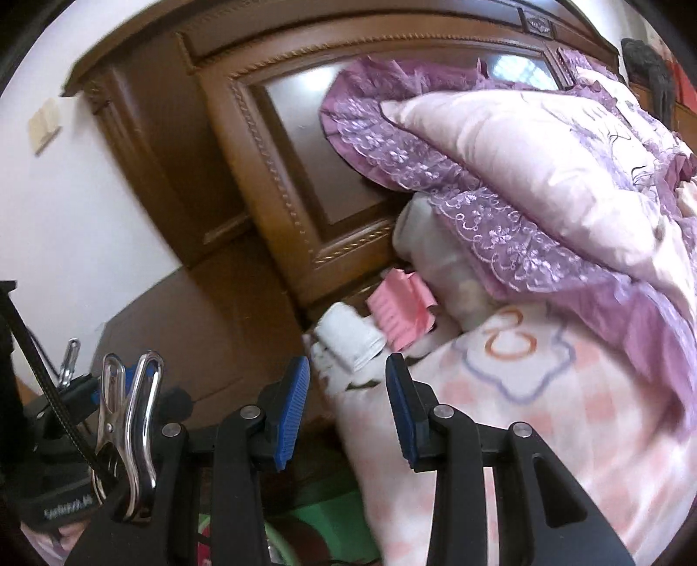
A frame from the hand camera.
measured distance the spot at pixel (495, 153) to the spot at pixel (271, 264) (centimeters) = 29
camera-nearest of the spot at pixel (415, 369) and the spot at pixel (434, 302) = spot at pixel (415, 369)
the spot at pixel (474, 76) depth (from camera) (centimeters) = 26
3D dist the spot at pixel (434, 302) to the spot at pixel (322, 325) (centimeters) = 13
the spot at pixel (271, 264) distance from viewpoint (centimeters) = 35
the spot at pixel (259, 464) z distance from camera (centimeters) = 6
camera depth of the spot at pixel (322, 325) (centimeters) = 30
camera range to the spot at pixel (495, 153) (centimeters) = 20
